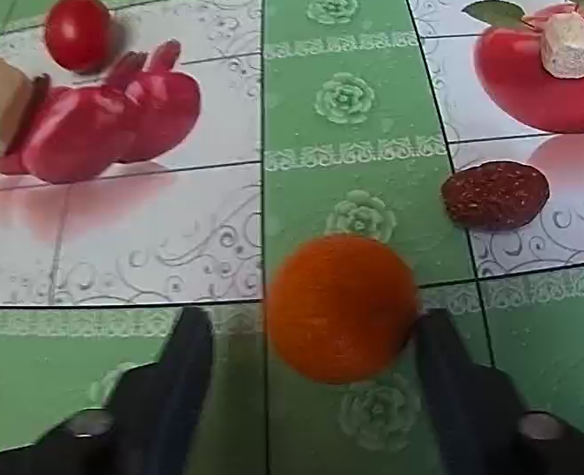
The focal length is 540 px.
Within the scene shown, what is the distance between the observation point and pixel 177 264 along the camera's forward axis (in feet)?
0.506

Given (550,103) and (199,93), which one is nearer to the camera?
(550,103)

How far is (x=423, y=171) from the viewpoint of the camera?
15.7 centimetres

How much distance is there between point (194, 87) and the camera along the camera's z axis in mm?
186

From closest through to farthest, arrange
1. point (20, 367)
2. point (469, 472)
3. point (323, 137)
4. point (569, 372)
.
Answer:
point (469, 472), point (569, 372), point (20, 367), point (323, 137)

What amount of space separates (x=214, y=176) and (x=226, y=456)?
0.275ft

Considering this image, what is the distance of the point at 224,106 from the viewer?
0.180m

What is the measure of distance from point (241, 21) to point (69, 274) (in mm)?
116

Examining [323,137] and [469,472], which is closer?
[469,472]

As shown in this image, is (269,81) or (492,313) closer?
(492,313)

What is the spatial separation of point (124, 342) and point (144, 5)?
14.9 centimetres

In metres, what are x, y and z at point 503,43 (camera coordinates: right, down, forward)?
(0.077, -0.069, 0.177)

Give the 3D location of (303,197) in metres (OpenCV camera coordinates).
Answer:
(0.003, -0.012, 0.159)

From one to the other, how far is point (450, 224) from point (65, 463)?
116 mm

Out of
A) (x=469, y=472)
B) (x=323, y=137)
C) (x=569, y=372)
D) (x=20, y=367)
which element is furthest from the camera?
(x=323, y=137)

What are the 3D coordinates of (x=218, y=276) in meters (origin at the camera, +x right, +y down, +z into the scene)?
(-0.020, 0.011, 0.151)

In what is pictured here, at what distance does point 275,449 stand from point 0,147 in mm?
143

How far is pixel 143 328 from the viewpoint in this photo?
0.146 metres

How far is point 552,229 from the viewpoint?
5.58 inches

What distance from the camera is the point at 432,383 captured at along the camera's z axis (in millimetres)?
99

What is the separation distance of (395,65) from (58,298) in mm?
135

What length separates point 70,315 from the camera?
0.496 feet

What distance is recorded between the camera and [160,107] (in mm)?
184
